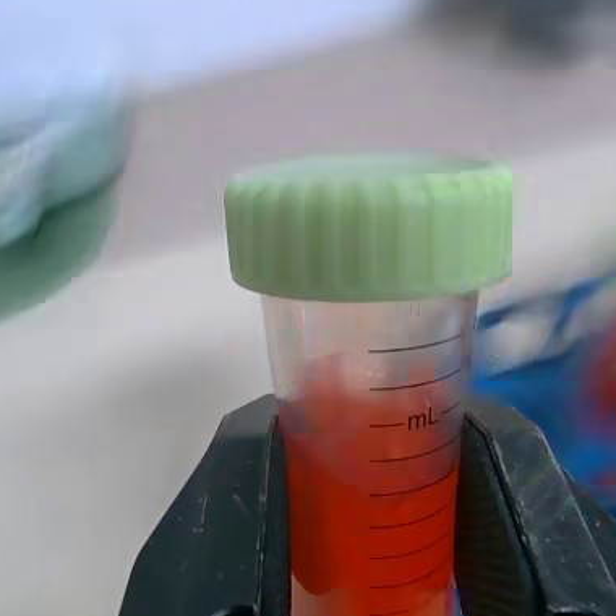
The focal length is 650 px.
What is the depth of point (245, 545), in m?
0.063
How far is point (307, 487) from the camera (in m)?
0.082
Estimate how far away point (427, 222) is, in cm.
6.4
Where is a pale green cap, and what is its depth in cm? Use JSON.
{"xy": [372, 226], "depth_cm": 6.4}
